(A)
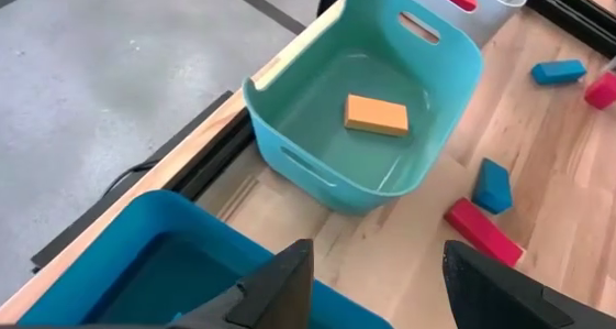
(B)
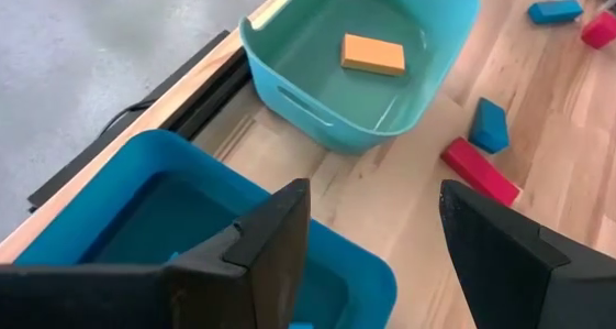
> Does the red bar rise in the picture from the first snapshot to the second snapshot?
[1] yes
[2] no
[1]
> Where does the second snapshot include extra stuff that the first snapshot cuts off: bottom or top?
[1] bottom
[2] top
[1]
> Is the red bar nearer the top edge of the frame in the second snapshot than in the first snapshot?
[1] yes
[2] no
[1]
